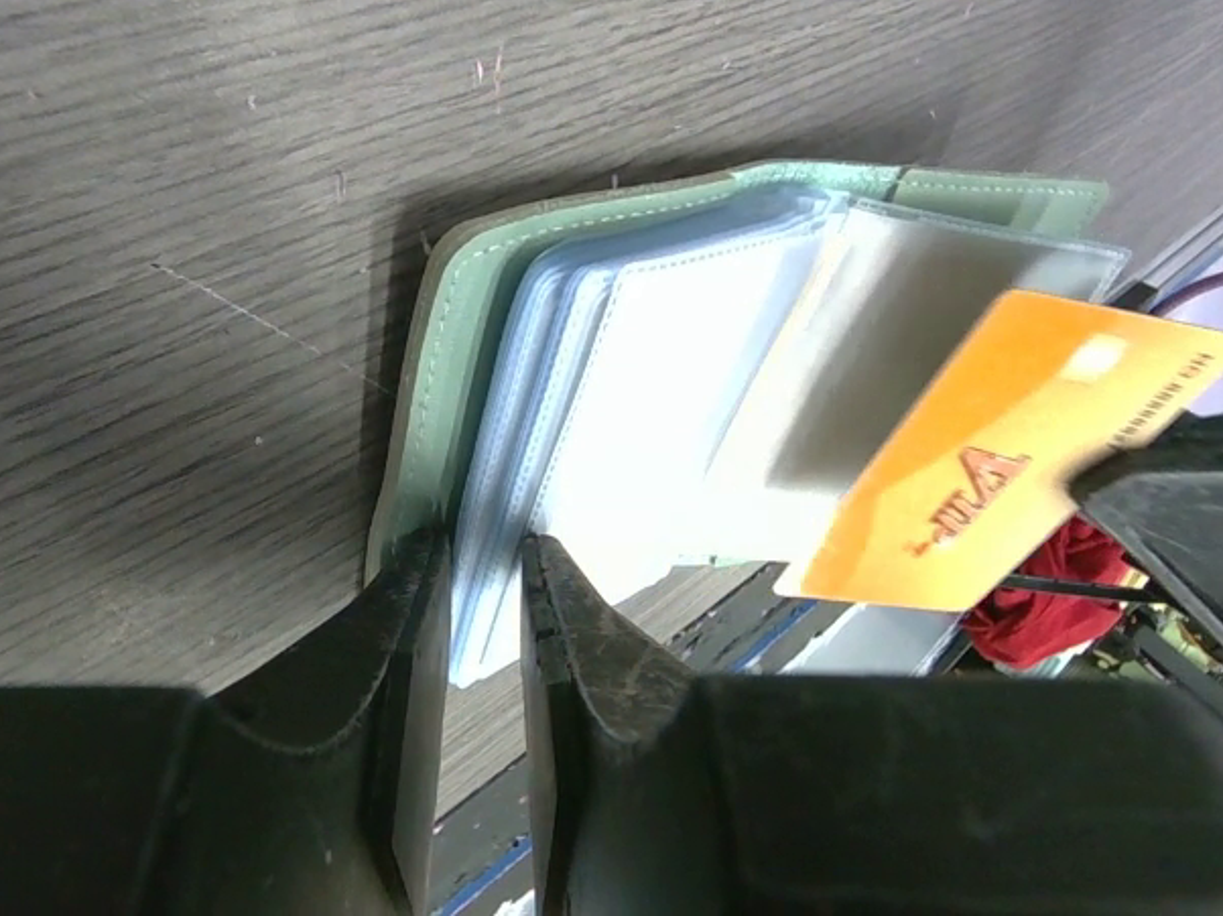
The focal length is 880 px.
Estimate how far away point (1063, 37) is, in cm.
21.0
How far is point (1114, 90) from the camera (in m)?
0.256
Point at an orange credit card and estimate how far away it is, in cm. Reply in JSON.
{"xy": [1069, 378], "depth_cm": 16.0}
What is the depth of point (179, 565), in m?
0.117
